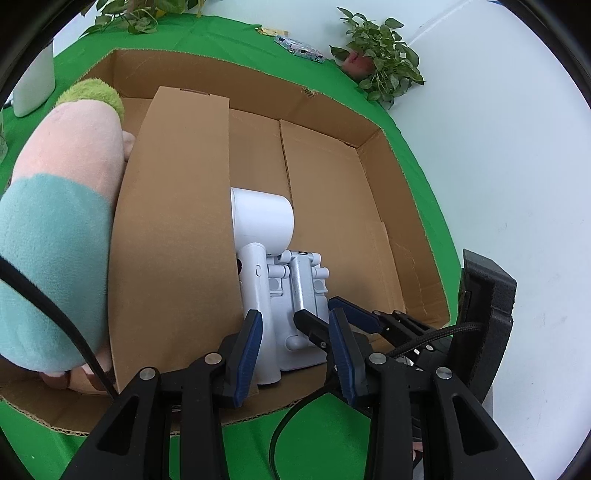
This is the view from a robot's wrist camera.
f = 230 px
(1) Who is nearer to the camera, the divider at (173, 229) or the green cloth at (314, 443)?
Solution: The divider.
(2) Who is nearer to the camera, the spot at (456, 264) or the spot at (228, 260)?
Solution: The spot at (228, 260).
(3) Who is nearer to the camera, the spot at (347, 139) or the spot at (103, 286)?
Solution: The spot at (103, 286).
(4) Who is nearer to the camera, the spot at (211, 381) or the spot at (249, 269)?
Solution: The spot at (211, 381).
(5) Estimate depth: the spot at (402, 125).
Solution: ~75.2 cm.
